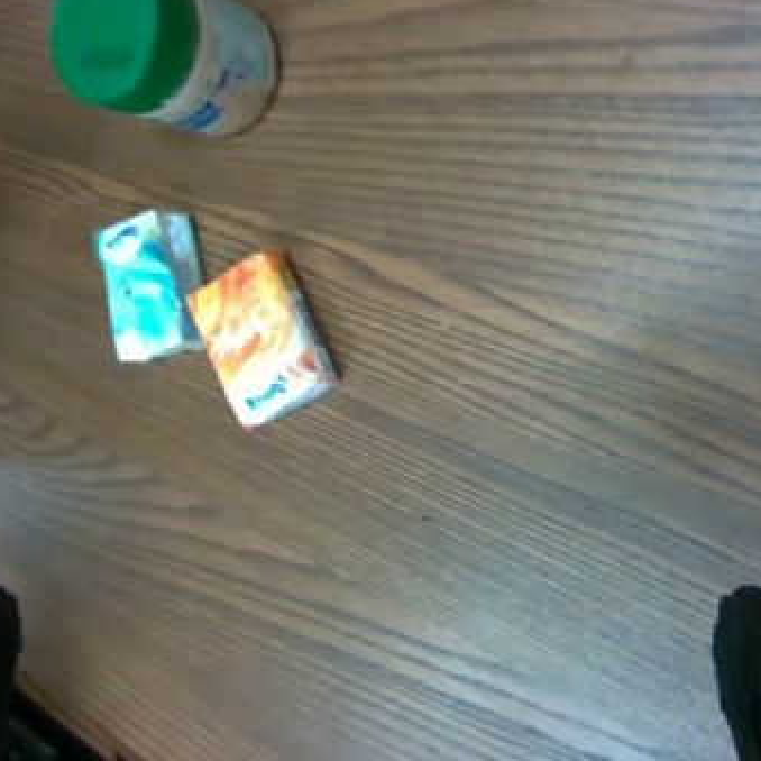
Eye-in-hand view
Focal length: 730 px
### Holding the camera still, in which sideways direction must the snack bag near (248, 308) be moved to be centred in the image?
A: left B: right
B

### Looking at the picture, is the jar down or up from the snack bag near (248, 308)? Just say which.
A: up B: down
A

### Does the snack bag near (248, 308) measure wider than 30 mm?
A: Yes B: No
A

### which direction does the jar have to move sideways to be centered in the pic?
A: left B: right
B

